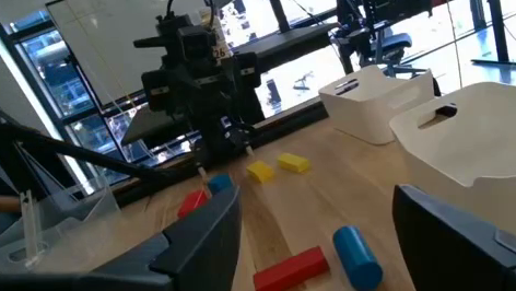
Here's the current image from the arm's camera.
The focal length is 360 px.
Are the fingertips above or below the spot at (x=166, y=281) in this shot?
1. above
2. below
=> 1.
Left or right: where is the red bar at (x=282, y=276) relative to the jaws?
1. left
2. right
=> 1.
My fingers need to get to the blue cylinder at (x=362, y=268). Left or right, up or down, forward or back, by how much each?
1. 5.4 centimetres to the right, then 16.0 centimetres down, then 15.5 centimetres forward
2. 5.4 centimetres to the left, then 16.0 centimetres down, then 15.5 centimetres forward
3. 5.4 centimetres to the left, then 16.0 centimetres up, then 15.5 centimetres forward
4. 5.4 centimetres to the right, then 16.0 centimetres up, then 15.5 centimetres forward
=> 1.
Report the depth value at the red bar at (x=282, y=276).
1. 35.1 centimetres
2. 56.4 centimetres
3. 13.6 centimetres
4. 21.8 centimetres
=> 1.
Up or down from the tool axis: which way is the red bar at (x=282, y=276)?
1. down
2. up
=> 1.
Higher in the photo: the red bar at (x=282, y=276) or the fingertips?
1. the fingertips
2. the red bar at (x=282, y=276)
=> 1.
